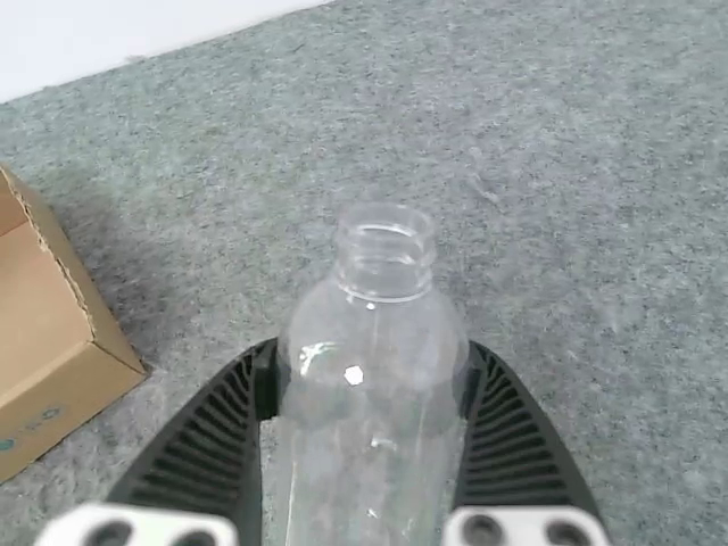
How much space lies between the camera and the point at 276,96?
0.34m

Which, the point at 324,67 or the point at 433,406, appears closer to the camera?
the point at 433,406

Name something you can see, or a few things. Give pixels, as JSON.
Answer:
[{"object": "bare bottle", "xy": [381, 274]}]

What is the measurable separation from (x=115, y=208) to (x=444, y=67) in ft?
0.73

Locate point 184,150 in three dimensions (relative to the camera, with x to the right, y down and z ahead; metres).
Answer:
(-0.111, -0.076, 0.330)

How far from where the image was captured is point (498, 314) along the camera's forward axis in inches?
9.93

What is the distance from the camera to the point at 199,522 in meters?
0.07

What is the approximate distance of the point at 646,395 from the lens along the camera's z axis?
22.6 cm

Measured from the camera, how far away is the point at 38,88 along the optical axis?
15.12 inches

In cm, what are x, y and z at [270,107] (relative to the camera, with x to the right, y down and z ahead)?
(-5.8, -10.6, 33.6)

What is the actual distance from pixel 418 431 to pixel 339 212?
0.18m

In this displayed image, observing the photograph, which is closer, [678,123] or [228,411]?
[228,411]

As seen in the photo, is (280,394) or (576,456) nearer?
(280,394)

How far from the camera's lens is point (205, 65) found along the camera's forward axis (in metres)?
0.36

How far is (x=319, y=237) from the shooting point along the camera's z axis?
28.6 cm

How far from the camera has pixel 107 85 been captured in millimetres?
371

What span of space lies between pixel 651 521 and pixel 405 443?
13.8 cm

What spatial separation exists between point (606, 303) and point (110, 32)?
0.38m
